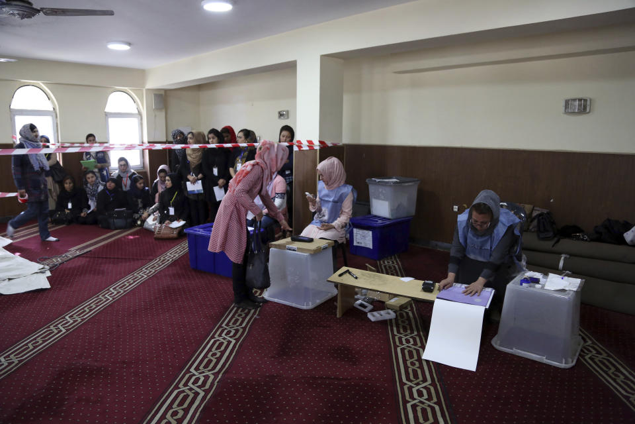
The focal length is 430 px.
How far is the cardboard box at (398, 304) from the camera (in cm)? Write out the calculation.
Endpoints: (385, 302), (410, 302)
Physical size ≈ 21.4 cm
Size in the image = 410 − 385 = 25 px
Distance from the camera = focal length × physical size ÷ size in the image = 430 × 21.4 ÷ 25 = 368.1 cm
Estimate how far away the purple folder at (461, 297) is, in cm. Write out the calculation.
Endpoints: (439, 291), (491, 301)
Physical size ≈ 36.4 cm
Size in the image = √((491 − 439)² + (301 − 291)²) = 53 px
Distance from the camera = focal length × physical size ÷ size in the image = 430 × 36.4 ÷ 53 = 295.3 cm
